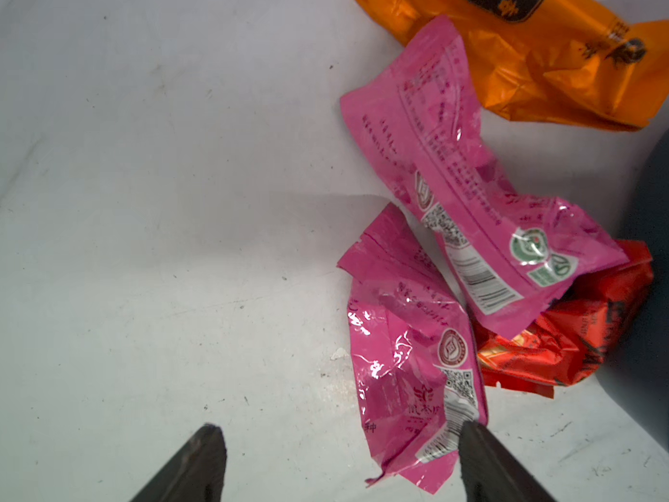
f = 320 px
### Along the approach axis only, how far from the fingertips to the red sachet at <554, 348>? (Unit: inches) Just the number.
1.5

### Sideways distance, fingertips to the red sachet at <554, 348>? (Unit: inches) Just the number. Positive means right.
+3.7

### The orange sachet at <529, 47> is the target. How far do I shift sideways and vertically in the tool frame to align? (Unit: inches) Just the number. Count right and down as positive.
[+2.9, -3.8]

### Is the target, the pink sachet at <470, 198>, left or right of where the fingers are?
right

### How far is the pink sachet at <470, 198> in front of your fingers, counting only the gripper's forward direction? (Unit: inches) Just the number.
1.6

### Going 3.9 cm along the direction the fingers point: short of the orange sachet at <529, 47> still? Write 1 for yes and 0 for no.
1

